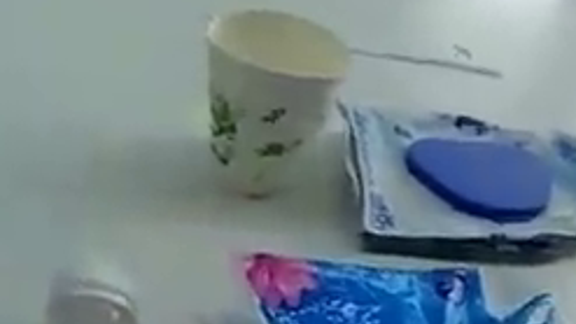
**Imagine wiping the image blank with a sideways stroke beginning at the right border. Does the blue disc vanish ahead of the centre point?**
yes

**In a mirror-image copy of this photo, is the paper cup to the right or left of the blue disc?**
right

